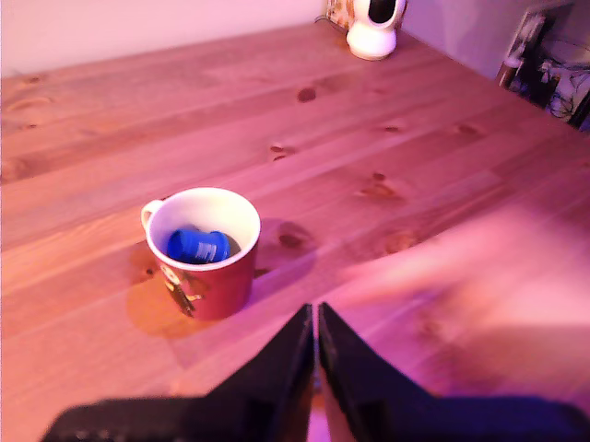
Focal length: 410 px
Q: Tell me if the spot at (172,388) is nearer to the camera than 600 millimetres. True or false?
A: true
Q: Find the distance between the spot at (3,100) and the camera.
A: 533 millimetres
Q: Is the spot at (493,63) more distant from the camera than 2300 millimetres? True or false?
A: false
Q: What's the depth to the spot at (562,177)?
A: 523 millimetres
Q: Does the spot at (486,315) appear closer to the camera than the spot at (404,81) in this picture? True or false?
A: true
